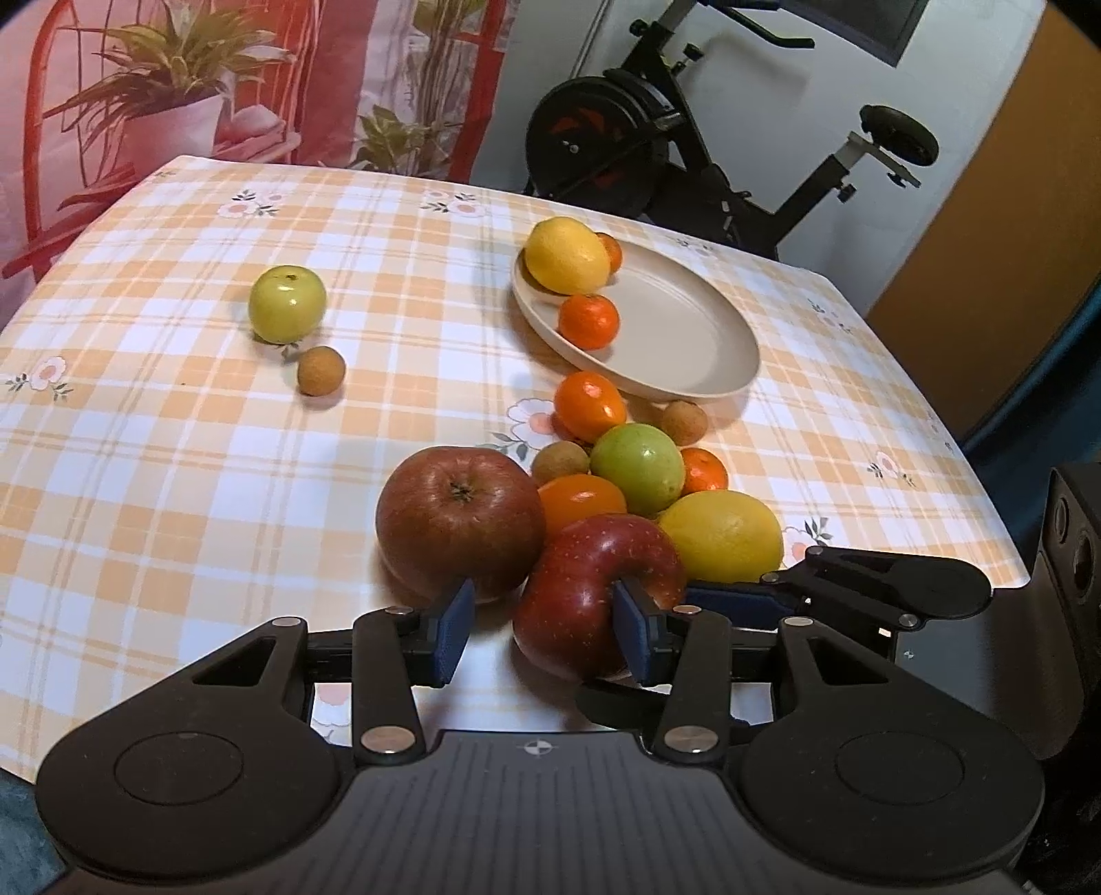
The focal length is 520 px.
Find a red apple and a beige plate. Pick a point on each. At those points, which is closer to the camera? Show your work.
Red apple: at (563, 613), depth ~ 15.3 cm
Beige plate: at (682, 343), depth ~ 37.7 cm
Compare the depths: 15.3 < 37.7
Closer to the camera: red apple
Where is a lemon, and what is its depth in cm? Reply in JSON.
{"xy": [563, 253], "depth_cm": 33.6}
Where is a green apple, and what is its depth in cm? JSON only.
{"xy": [288, 297], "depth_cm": 24.7}
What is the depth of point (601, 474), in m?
0.244
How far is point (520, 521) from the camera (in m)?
0.185
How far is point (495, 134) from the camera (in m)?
1.351
